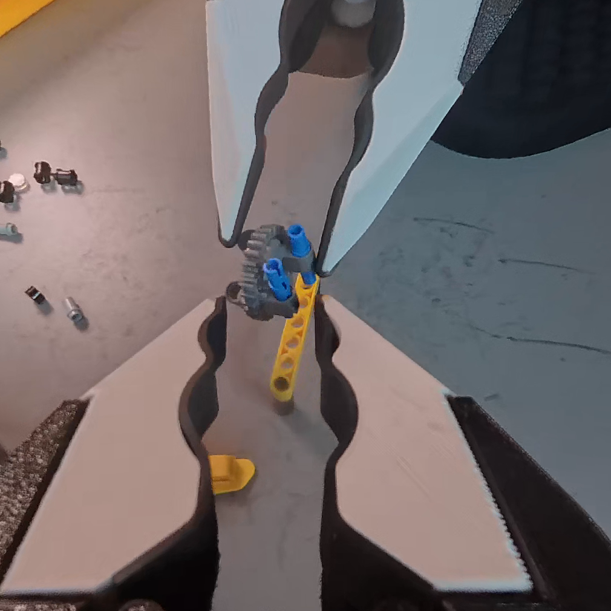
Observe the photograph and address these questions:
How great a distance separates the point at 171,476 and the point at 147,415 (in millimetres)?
16

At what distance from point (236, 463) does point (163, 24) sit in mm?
263

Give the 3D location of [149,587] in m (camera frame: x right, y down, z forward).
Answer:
(-0.021, 0.038, 0.061)

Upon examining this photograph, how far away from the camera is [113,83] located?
27.3 centimetres

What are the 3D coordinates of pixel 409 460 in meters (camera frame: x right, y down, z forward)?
(0.017, 0.027, 0.081)

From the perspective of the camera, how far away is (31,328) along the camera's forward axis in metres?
0.195

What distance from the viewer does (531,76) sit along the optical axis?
0.799 feet

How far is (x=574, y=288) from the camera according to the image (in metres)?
0.208

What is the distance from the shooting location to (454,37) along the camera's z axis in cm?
14.5

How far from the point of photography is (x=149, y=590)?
6.1 cm

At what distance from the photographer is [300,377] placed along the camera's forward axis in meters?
0.187

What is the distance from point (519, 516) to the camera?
0.235ft

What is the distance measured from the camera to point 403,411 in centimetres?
9.2

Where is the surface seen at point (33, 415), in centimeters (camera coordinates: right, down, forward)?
(-10.4, 4.3, 17.6)
